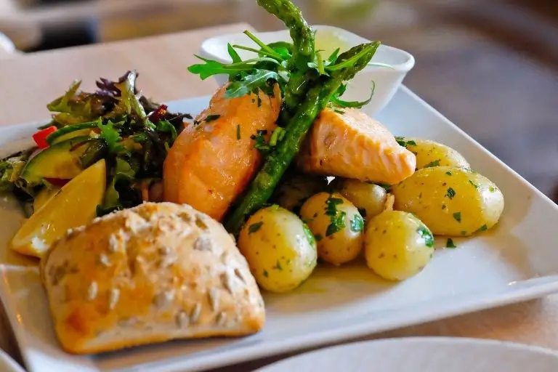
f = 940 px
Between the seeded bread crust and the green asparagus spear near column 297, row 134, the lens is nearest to the seeded bread crust.
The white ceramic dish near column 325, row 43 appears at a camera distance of 589 mm.
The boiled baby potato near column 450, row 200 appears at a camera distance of 442 mm.
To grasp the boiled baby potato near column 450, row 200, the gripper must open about 32 mm.
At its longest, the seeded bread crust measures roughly 82 mm.
